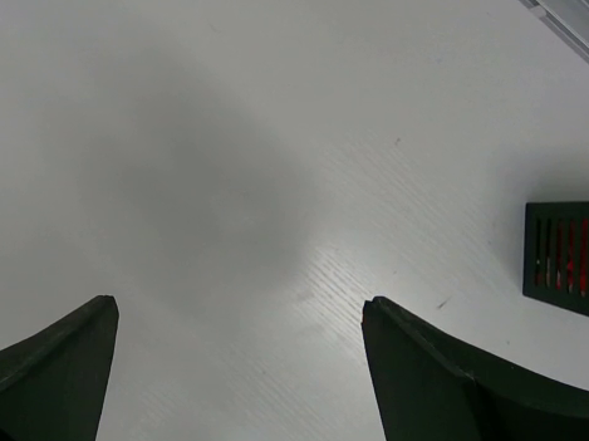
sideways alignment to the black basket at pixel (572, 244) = Right by 223 mm
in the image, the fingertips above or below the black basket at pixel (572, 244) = Below
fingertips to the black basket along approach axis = 128 mm
